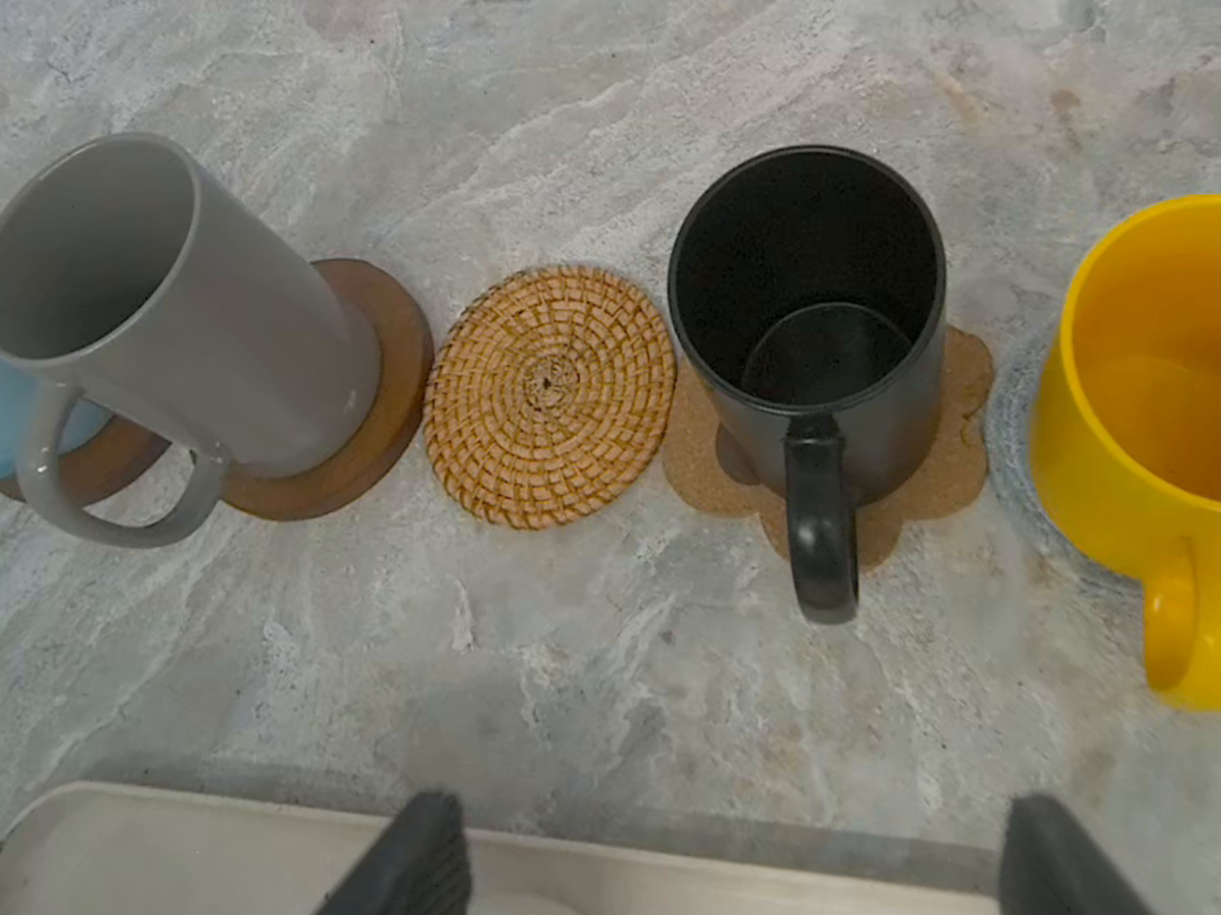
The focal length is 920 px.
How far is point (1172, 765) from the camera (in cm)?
28.5
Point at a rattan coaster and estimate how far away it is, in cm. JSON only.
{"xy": [548, 397], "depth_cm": 37.4}
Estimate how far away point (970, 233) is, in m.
0.37
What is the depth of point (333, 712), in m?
0.34
